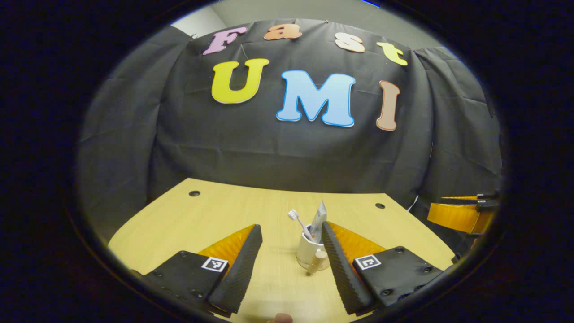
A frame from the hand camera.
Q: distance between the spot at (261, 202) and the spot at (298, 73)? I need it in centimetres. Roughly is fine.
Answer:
~76 centimetres
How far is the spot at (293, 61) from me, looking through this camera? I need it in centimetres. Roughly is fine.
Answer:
Somewhere near 58 centimetres.
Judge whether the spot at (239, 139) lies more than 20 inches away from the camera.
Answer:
Yes
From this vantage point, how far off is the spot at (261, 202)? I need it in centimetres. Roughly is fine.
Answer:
It's 62 centimetres away.
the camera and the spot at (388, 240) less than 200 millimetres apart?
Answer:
No
